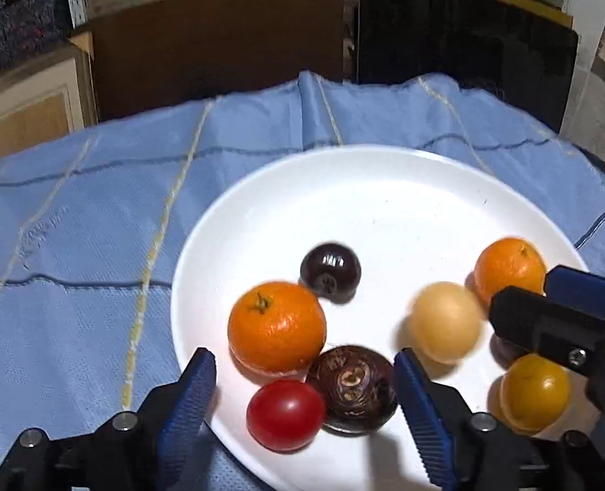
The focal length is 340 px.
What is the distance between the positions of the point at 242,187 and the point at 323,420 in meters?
0.156

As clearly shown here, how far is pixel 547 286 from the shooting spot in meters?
0.128

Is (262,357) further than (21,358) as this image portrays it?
No

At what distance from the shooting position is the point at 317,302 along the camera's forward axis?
15.6 cm

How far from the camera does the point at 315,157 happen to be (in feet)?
0.833

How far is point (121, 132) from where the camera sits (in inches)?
14.87

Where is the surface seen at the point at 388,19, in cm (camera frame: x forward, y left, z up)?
(89.0, -26.8, 72.0)

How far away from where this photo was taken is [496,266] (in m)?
0.170

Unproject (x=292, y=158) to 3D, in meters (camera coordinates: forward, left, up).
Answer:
(0.249, 0.008, 0.064)

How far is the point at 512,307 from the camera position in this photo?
9.6 centimetres

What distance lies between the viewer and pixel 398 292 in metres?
0.200

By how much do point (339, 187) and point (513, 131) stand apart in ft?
1.013

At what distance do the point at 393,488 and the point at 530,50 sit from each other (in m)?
1.480

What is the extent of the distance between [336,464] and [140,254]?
191mm

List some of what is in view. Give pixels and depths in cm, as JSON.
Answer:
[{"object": "white plate", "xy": [365, 181], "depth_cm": 25.9}, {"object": "dark plum", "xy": [330, 271], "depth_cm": 18.1}, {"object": "dark brown fruit", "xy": [352, 388], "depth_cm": 13.3}, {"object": "pale round fruit", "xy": [445, 322], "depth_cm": 14.0}, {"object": "red tomato", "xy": [285, 415], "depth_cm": 11.8}]

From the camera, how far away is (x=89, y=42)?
80.5 centimetres

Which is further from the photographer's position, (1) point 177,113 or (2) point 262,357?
(1) point 177,113

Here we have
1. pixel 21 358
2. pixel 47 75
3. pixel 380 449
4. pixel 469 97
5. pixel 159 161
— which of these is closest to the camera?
pixel 380 449
